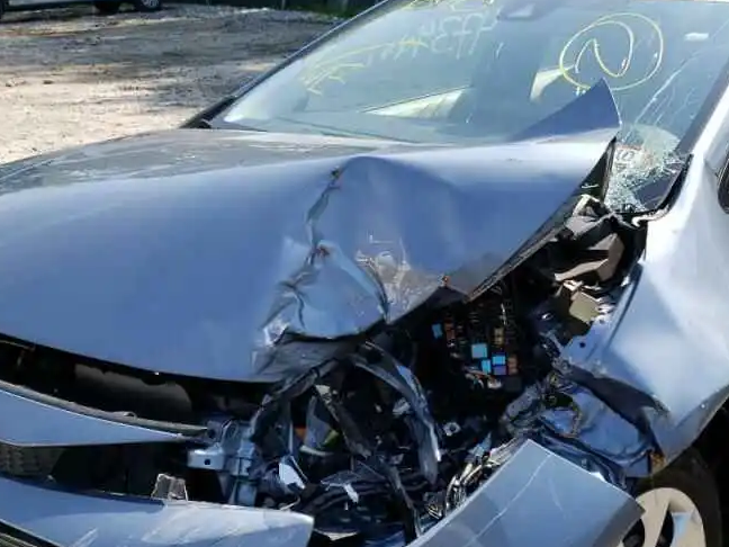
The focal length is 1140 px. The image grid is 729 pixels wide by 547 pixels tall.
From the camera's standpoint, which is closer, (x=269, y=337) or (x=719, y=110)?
(x=269, y=337)

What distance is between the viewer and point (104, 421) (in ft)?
6.45

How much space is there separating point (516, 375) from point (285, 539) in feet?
1.93

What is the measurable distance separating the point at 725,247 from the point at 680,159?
24 cm

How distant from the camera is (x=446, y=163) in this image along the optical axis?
227 centimetres

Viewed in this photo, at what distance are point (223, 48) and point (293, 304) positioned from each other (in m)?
15.5

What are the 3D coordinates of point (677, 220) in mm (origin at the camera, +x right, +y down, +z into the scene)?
(669, -114, 2417)

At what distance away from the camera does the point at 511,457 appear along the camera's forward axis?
200 centimetres

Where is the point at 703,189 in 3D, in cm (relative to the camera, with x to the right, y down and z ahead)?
(75, -19, 252)

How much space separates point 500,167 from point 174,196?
0.69m

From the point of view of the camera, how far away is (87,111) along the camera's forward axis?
1083cm

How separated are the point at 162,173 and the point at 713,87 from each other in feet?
4.33

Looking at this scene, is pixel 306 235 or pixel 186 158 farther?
pixel 186 158

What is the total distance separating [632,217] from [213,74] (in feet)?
39.0

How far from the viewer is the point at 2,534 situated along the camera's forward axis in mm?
1924

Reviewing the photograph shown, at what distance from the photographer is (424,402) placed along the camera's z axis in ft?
6.81

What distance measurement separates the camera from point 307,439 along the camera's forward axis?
204 centimetres

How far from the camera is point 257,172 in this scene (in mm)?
2451

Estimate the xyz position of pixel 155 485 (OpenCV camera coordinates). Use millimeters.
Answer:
(-353, 360, 1939)

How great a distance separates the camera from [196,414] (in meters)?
2.05
